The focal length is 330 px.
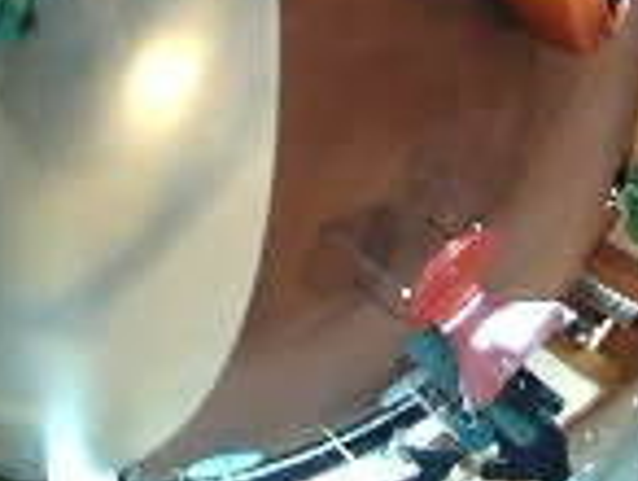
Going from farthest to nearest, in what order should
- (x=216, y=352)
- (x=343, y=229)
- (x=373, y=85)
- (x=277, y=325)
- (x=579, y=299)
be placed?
(x=579, y=299)
(x=277, y=325)
(x=343, y=229)
(x=373, y=85)
(x=216, y=352)

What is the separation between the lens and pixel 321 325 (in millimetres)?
1730

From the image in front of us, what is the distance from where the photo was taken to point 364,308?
1834 mm

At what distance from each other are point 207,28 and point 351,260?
1.445 m

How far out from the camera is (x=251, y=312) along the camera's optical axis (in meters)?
1.425

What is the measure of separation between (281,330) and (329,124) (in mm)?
993

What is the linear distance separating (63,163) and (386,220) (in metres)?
1.433

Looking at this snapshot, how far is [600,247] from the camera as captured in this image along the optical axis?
5891mm

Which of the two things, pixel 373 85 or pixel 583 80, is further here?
pixel 583 80

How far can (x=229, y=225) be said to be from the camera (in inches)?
6.02

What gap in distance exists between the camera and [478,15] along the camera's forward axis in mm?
1042

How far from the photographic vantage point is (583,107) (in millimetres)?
2151

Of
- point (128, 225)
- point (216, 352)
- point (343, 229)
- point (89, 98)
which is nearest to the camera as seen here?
point (89, 98)

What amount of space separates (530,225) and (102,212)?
313.9 cm

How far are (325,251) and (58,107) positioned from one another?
1.315 meters

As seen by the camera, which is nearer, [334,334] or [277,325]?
[277,325]

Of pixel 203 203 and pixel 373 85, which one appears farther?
pixel 373 85

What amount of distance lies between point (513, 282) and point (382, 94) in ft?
9.598

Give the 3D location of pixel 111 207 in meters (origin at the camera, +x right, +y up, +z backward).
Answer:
(-0.082, 0.007, -0.122)

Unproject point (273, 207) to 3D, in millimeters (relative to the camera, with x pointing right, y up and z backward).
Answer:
(-155, 106, -1136)

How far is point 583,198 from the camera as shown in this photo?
3.440 metres

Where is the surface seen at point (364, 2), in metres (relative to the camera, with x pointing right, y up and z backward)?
(0.149, 0.703, -0.805)

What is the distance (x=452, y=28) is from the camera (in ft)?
3.345
